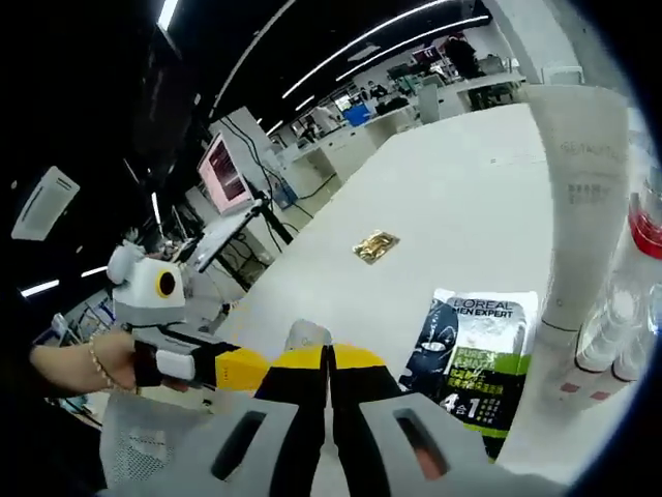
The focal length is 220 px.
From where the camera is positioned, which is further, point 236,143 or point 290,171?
point 236,143

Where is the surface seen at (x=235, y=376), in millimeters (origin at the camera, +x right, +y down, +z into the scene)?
(-67, 92, 128)

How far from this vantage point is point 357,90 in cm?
453.6

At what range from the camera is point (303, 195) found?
147.68 inches

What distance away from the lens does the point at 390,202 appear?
45.7 cm

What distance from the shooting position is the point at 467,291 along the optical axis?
20.1cm

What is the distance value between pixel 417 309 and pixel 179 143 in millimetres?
700

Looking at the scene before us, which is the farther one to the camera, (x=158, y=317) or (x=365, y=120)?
(x=365, y=120)

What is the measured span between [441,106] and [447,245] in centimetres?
205.8

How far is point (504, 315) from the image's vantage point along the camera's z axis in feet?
0.488

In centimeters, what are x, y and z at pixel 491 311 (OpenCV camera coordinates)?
(15.8, 6.0, 16.1)

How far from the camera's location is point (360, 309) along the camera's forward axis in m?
0.277

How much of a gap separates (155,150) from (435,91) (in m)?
2.014

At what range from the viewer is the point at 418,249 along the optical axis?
0.300 m

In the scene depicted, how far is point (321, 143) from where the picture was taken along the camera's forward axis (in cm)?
294.5

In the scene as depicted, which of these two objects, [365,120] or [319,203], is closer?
[365,120]

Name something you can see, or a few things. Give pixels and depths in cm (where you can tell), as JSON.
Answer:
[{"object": "black-and-green mask sachet", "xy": [471, 353], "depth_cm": 14.6}, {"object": "white tube", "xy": [580, 207]}]

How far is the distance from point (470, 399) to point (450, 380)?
1.07 inches
